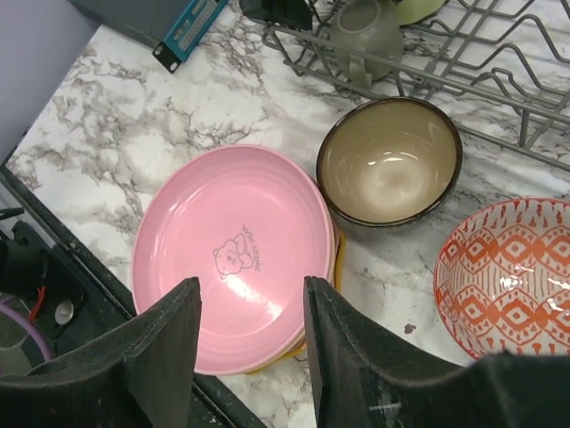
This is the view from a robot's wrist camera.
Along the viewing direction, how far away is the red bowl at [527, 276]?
30.8 centimetres.
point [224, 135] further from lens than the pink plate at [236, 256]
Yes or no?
Yes.
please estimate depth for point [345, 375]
7.8 centimetres.
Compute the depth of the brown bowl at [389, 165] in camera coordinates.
38.0 centimetres.
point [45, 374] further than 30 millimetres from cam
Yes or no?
Yes.
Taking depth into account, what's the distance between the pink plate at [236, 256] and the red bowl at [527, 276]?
23.1 centimetres.
